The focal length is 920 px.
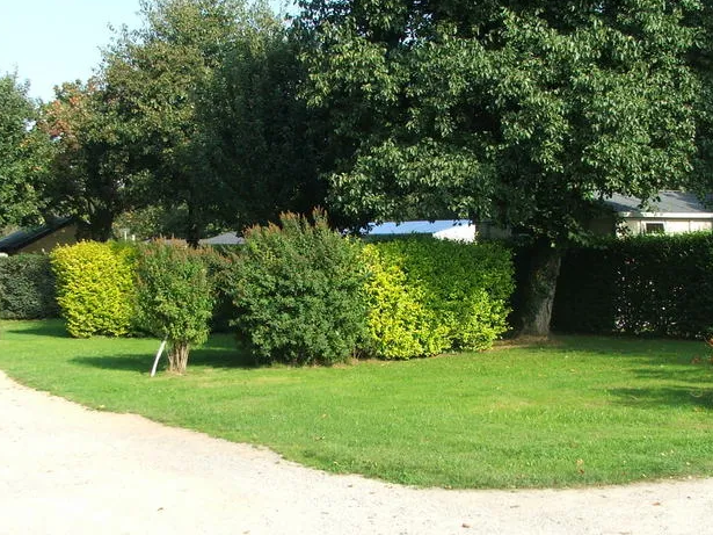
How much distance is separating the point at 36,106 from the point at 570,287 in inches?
765

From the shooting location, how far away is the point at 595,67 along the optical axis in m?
14.4

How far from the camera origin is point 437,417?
9.94 meters

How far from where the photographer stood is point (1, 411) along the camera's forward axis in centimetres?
1147

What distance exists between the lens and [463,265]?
1657 cm

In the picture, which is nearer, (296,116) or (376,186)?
(376,186)

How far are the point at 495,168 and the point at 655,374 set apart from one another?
434cm

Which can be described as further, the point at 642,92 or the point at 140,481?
the point at 642,92

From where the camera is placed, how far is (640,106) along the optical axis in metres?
14.2

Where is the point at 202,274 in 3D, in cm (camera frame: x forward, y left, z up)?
(1462, 245, -11)

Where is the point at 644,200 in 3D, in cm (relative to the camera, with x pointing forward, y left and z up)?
(1606, -504, 118)

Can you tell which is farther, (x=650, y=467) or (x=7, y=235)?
(x=7, y=235)

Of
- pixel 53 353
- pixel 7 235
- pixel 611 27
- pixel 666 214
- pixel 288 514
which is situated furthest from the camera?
pixel 7 235

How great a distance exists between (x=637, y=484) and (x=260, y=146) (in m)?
14.4

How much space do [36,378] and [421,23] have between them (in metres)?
8.79

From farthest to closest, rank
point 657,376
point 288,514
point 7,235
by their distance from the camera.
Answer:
point 7,235 → point 657,376 → point 288,514

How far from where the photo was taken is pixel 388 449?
27.2 ft

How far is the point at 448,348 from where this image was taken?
54.9 ft

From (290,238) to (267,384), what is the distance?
289 cm

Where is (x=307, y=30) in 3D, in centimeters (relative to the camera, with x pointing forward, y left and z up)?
(1810, 96, 467)

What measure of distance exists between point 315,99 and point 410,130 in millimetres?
1787

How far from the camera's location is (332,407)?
10756 mm

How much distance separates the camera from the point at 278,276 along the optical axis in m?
14.7
